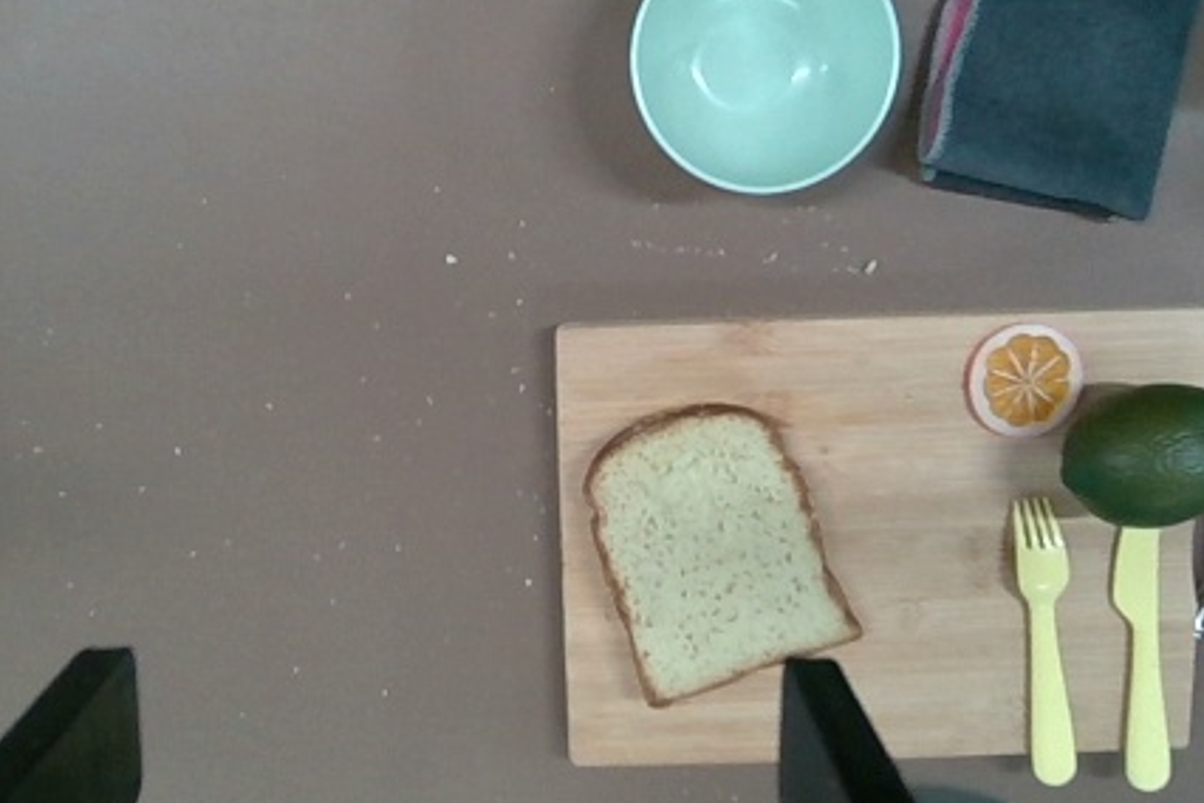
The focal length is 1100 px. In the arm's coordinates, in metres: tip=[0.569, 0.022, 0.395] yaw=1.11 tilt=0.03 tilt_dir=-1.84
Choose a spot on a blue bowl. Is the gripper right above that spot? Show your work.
Blue bowl: pixel (764, 55)
Going straight down, the gripper lands at: (533, 308)
Gap right in the picture ≈ 0.113 m
Gap up in the picture ≈ 0.124 m
Picture right, in the arm's axes = (cos(yaw), sin(yaw)) = (cos(1.11), sin(1.11)) = (0.445, 0.896)
Picture up, in the arm's axes = (-sin(yaw), cos(yaw)) = (-0.896, 0.445)
Move = gap right * picture right + gap up * picture up = 0.113 * (0.445, 0.896) + 0.124 * (-0.896, 0.445) = (-0.061, 0.156) m
New position = tip + move = (0.569, 0.022) + (-0.061, 0.156) = (0.508, 0.178) m
Distance to move = sqrt((-0.061)^2 + 0.156^2) = 0.168 m
Lined up (within 0.02 m)? 0.168 >= 0.02, so no
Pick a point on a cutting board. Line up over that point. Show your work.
Cutting board: pixel (914, 484)
Going straight down, the gripper lands at: (533, 308)
Gap right in the picture ≈ 0.192 m
Gap up in the picture ≈ -0.090 m
Picture right, in the arm's axes = (cos(yaw), sin(yaw)) = (cos(1.11), sin(1.11)) = (0.445, 0.896)
Picture up, in the arm's axes = (-sin(yaw), cos(yaw)) = (-0.896, 0.445)
Move = gap right * picture right + gap up * picture up = 0.192 * (0.445, 0.896) + (-0.090) * (-0.896, 0.445) = (0.166, 0.132) m
New position = tip + move = (0.569, 0.022) + (0.166, 0.132) = (0.735, 0.154) m
Distance to move = sqrt(0.166^2 + 0.132^2) = 0.212 m
Lined up to begin with (within 0.02 m)? 0.212 >= 0.02, so no
